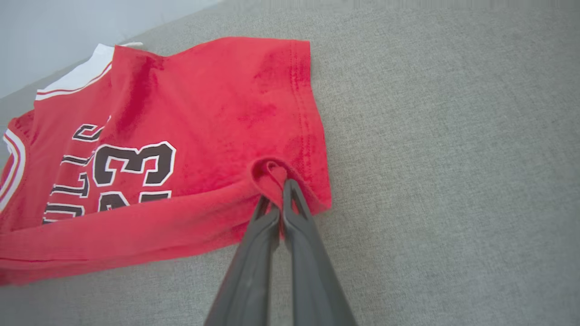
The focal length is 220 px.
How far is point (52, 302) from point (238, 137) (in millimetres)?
226

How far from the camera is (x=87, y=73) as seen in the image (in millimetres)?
306

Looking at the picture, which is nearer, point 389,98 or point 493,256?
point 493,256

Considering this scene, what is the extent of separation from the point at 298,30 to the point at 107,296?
30.4 centimetres

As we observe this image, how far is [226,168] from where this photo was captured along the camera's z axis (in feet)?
0.58

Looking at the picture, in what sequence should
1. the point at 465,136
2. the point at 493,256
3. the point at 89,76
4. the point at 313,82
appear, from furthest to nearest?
the point at 89,76, the point at 313,82, the point at 465,136, the point at 493,256

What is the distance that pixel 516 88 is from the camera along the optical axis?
16.6cm

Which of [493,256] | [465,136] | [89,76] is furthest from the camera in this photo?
[89,76]

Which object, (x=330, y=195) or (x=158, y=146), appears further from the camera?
(x=158, y=146)

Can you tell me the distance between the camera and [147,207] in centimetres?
14.7

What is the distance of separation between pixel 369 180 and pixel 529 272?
0.369ft

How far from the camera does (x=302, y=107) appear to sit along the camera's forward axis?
0.591ft

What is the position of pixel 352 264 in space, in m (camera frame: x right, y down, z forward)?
(0.042, 0.069, 0.148)

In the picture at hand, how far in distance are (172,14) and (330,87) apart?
1.553ft

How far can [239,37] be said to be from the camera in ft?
0.74

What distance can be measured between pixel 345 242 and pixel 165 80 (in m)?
0.23

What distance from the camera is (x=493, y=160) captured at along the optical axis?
15.1 centimetres

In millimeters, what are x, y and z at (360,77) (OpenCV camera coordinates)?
(62, -73, 194)

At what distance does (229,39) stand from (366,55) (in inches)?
5.54

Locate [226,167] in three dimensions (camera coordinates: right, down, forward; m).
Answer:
(-0.050, 0.005, 0.178)

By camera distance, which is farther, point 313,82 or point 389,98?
point 313,82

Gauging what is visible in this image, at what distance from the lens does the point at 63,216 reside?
0.651 ft

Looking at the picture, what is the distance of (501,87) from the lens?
168 mm
